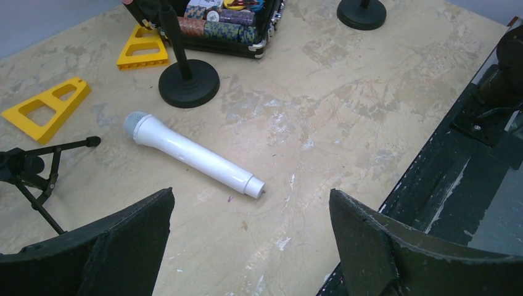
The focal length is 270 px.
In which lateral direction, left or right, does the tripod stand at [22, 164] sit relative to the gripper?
left
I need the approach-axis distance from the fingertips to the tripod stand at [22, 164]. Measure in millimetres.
112
